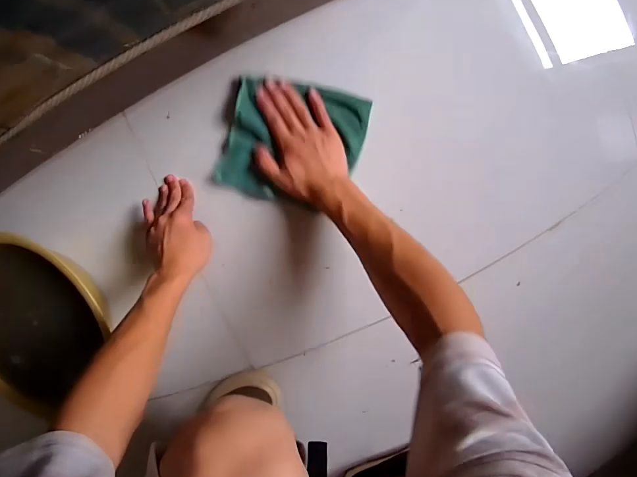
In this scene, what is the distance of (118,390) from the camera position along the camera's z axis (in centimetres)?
32.6

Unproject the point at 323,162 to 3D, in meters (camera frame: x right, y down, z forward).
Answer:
(0.007, -0.097, 0.515)

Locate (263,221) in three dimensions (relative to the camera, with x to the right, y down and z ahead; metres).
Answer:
(-0.077, -0.025, 0.567)

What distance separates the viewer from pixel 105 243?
0.579 meters

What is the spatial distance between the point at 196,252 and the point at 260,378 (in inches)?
10.22

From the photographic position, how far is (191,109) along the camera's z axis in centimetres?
53.4

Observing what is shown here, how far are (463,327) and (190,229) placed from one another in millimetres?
343

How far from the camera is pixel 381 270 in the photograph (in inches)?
17.58

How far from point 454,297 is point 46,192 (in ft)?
2.031

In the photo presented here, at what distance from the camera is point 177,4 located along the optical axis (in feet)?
0.742

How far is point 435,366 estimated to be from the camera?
352 millimetres

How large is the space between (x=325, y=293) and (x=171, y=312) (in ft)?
0.814

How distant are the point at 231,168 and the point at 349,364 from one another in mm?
366

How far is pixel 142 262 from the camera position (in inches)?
23.04

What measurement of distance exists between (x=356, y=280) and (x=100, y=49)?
0.478 meters

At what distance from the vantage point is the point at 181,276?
0.461 meters

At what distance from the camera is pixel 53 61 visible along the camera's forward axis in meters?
0.210

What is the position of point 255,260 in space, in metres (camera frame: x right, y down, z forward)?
(-0.091, 0.033, 0.584)
